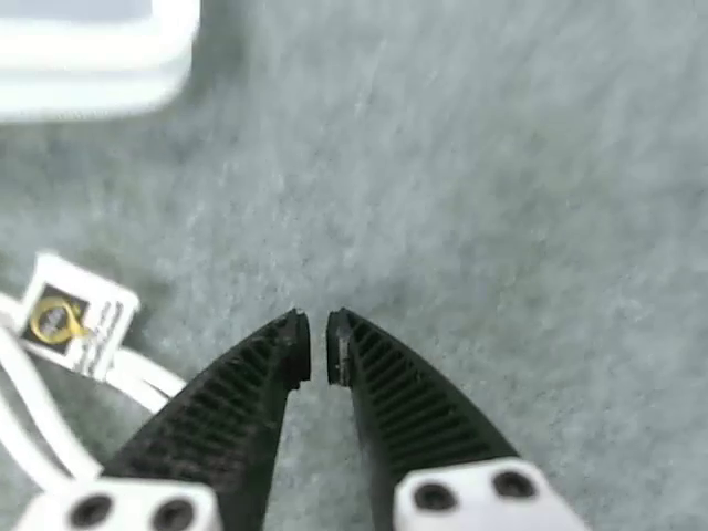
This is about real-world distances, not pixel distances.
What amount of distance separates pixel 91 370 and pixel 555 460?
145mm

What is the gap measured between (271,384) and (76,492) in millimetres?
41

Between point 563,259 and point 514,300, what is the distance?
0.025 meters

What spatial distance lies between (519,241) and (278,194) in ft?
0.281

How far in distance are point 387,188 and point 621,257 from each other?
9.0 centimetres

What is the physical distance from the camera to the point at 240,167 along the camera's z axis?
0.163m

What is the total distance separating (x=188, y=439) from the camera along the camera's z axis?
8.8 cm

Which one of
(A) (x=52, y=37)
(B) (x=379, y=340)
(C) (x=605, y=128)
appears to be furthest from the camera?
(C) (x=605, y=128)

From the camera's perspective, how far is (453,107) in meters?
0.184

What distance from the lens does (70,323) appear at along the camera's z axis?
14.4cm

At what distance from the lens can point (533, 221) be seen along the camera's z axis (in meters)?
0.180

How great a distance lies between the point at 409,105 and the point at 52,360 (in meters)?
0.140

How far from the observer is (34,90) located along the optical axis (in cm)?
15.6

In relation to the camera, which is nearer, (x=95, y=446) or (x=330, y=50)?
(x=95, y=446)

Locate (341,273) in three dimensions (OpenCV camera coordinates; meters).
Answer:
(-0.002, 0.005, 0.162)

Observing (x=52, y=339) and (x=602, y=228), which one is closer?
(x=52, y=339)

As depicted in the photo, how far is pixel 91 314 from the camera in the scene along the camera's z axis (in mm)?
145

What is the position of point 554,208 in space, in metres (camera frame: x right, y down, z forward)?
(0.075, -0.019, 0.183)

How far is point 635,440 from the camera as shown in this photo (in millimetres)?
170

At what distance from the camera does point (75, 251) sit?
0.148 m

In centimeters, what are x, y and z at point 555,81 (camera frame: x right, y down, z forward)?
(8.1, -6.9, 19.5)

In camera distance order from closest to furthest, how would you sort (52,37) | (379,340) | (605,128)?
(379,340), (52,37), (605,128)

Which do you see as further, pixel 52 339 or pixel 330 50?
pixel 330 50
